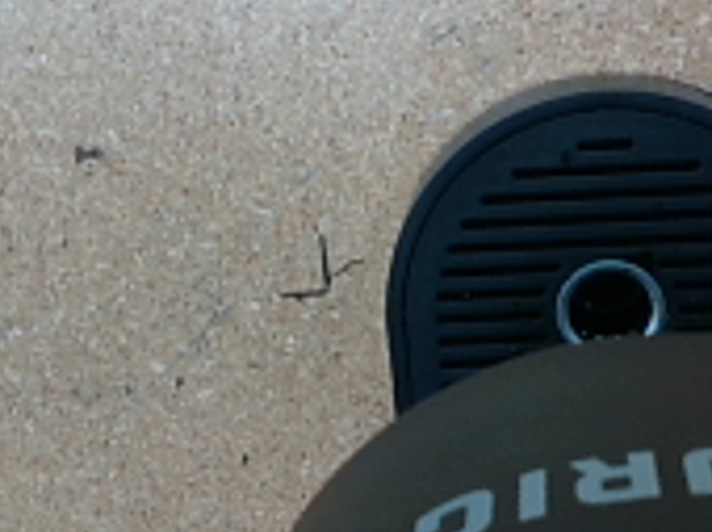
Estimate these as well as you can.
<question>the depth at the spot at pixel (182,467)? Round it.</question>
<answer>about 40 cm</answer>
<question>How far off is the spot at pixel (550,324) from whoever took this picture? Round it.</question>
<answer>about 34 cm</answer>
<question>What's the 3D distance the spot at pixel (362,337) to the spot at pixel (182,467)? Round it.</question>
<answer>about 7 cm</answer>
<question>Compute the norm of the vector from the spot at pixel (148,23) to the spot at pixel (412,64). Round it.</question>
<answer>about 7 cm</answer>
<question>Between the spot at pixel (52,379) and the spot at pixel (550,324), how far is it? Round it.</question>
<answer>about 16 cm</answer>
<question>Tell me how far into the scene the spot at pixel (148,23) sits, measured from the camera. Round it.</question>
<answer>about 36 cm</answer>
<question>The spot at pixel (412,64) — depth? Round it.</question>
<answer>about 35 cm</answer>
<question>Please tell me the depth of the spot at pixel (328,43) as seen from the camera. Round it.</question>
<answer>about 35 cm</answer>
